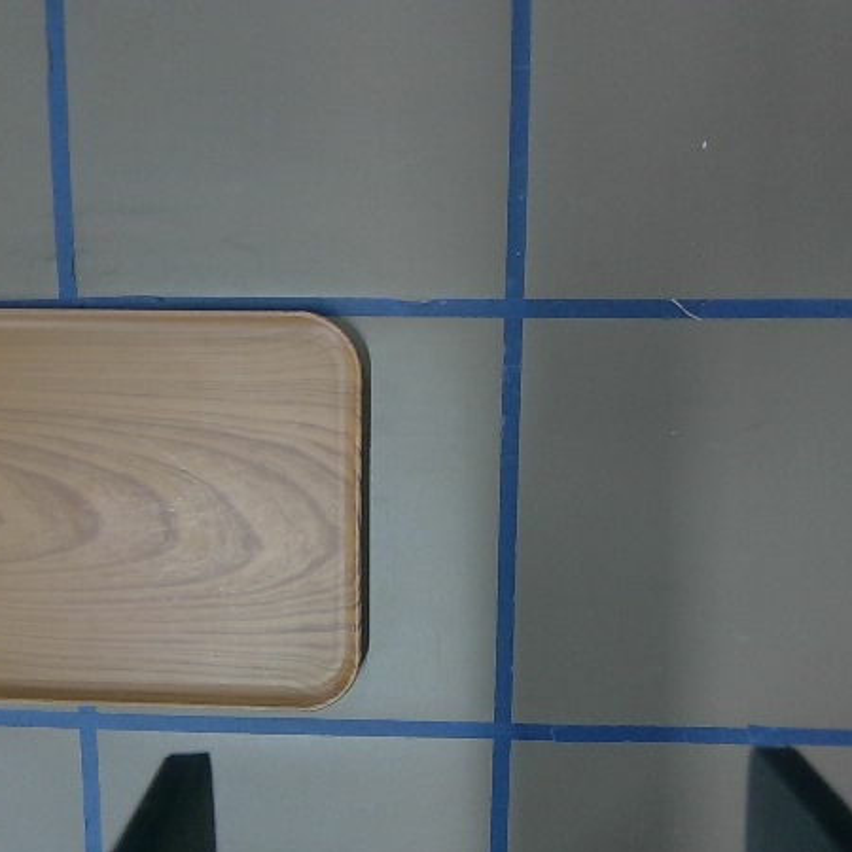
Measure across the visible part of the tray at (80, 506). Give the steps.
Actual size ≈ 22.4 cm
Edge pixels: (81, 701), (85, 311)
Size in pixels = √((85 − 81)² + (701 − 311)²) = 390 px
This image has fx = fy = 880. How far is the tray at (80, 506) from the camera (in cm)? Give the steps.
Distance = focal length × actual size ÷ size in pixels = 880 × 22.4 ÷ 390 = 50.5 cm
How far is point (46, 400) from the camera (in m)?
0.486
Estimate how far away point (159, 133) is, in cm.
46.5
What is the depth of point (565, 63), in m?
0.451
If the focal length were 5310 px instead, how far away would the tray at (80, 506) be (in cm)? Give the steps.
Distance = focal length × actual size ÷ size in pixels = 5310 × 22.4 ÷ 390 = 305.0 cm
